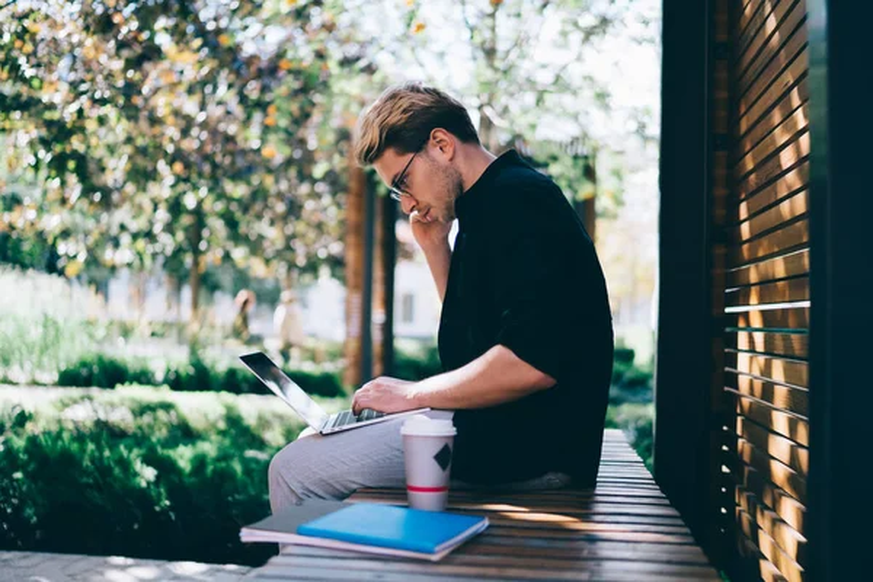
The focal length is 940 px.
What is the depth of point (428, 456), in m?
2.17
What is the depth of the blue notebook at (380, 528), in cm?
192.8
